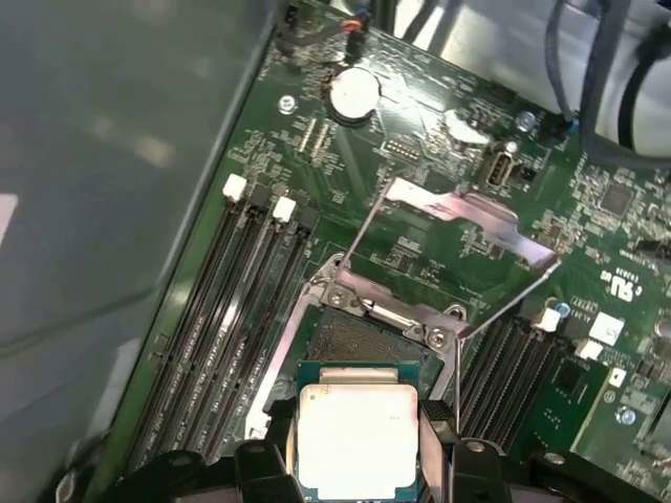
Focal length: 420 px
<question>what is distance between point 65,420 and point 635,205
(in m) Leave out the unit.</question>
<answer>0.248</answer>
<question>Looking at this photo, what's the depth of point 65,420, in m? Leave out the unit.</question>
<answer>0.147</answer>
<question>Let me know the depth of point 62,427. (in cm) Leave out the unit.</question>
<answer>14.7</answer>
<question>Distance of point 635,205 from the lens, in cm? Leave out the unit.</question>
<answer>18.3</answer>
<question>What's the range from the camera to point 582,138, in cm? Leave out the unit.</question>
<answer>15.9</answer>
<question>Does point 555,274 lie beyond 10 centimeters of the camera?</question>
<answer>Yes.</answer>
